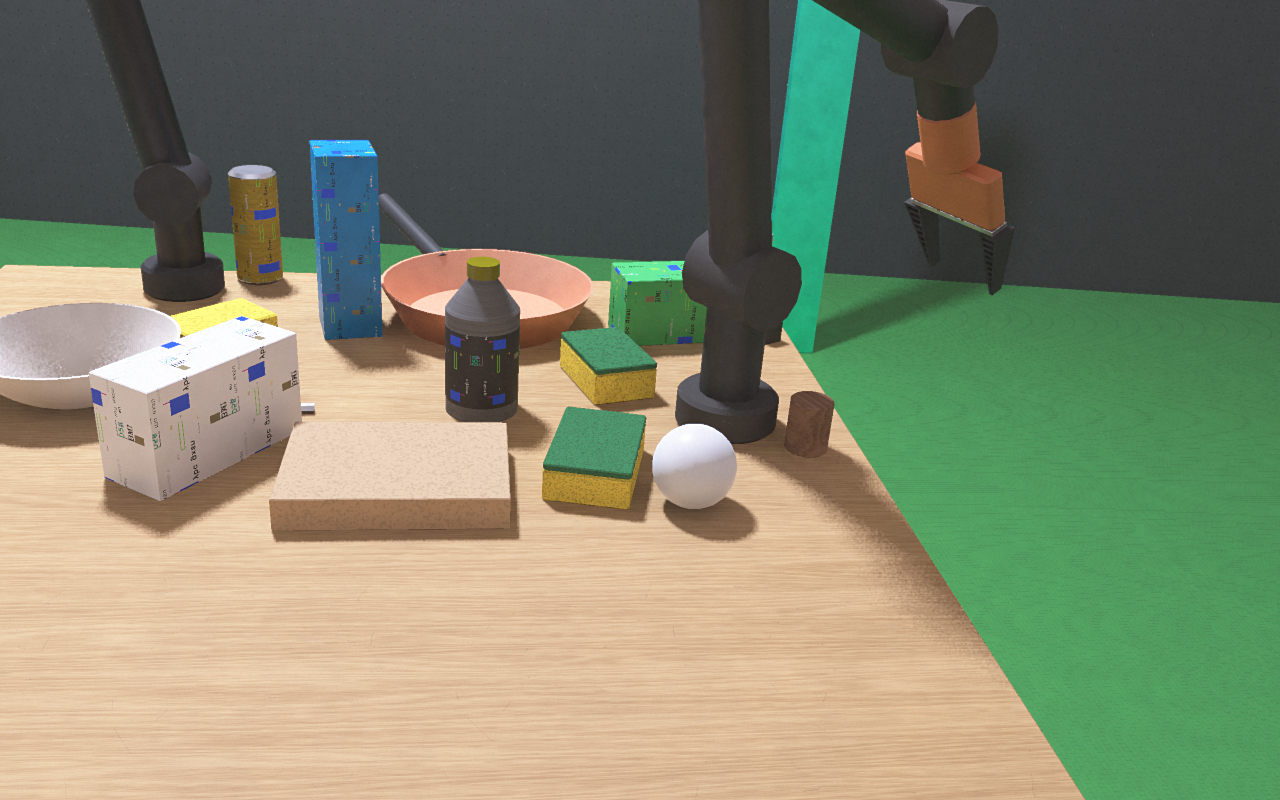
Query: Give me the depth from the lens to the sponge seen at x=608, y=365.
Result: 1.087 m
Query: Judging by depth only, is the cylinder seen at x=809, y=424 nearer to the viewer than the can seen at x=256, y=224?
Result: yes
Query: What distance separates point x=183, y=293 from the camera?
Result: 1.257 m
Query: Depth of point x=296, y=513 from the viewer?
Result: 0.847 m
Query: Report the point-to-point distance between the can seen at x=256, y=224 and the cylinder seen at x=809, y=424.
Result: 0.703 m
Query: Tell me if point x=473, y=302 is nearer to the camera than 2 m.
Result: yes
